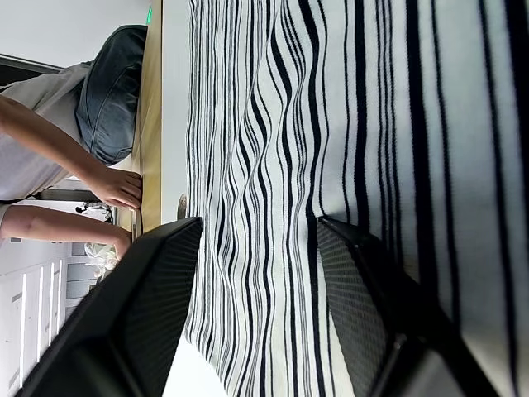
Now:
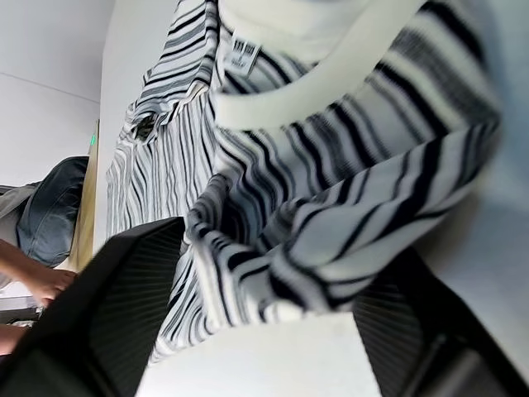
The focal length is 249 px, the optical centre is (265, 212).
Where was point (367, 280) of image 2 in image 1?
moved
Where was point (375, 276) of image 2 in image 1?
on the gripper
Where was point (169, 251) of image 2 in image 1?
on the gripper
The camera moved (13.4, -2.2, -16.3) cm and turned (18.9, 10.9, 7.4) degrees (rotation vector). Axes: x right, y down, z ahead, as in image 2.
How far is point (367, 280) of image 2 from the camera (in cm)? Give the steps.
In image 1: it moved, so can't triangulate
Depth by eye ~ 6.9 cm
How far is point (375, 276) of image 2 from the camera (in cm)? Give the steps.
In image 1: it moves with the camera, so can't triangulate
Depth by eye ~ 6.6 cm
